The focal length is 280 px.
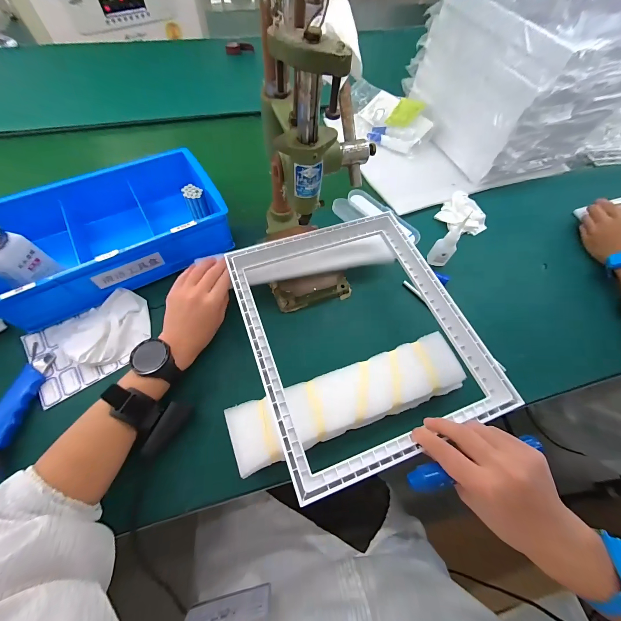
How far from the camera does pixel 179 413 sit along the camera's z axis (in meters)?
0.378

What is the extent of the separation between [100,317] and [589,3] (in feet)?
3.082

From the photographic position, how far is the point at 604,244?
538mm

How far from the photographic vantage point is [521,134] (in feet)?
1.710

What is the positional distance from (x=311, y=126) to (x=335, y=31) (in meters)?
0.110

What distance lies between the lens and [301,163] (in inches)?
12.39

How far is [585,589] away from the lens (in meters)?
0.236

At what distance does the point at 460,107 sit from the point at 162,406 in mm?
785

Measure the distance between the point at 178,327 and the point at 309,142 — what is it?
0.918 ft

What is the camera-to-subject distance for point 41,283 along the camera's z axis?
0.378m

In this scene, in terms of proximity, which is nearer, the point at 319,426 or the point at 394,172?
the point at 319,426

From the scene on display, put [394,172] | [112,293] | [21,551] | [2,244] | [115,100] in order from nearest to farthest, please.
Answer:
[21,551]
[2,244]
[112,293]
[394,172]
[115,100]

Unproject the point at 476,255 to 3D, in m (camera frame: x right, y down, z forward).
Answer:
(0.344, -0.114, 0.585)

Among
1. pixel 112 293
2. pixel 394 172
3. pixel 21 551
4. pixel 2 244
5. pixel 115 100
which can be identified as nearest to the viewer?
pixel 21 551

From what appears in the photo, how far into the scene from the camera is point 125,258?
41.8 cm

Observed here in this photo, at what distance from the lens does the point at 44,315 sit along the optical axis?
1.380 feet

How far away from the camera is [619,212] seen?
1.719 feet

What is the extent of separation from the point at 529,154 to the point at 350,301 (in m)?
0.490

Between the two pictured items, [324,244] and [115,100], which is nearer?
[324,244]

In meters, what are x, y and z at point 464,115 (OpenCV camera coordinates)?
(0.325, -0.410, 0.596)

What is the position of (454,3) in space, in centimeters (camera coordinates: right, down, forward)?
(27.6, -59.0, 54.3)

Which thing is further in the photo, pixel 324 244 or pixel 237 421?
pixel 324 244

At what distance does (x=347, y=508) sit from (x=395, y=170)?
0.696m
